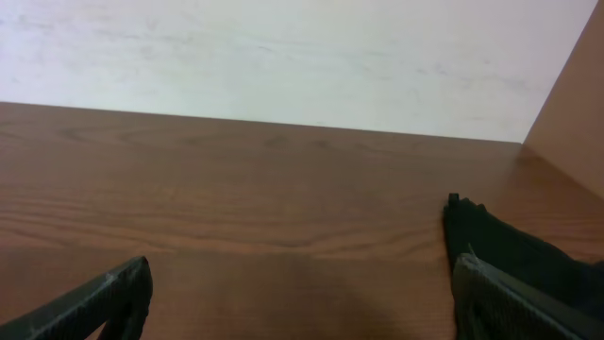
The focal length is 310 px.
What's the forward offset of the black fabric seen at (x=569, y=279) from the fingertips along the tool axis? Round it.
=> Projected onto the approach axis, the distance from the fingertips to the black fabric seen at (x=569, y=279) comes to 0.18 m.
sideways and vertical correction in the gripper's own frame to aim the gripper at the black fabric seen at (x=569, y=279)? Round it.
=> The in-plane displacement from the gripper axis to the black fabric seen at (x=569, y=279) amounts to 0.29 m right and 0.18 m down.
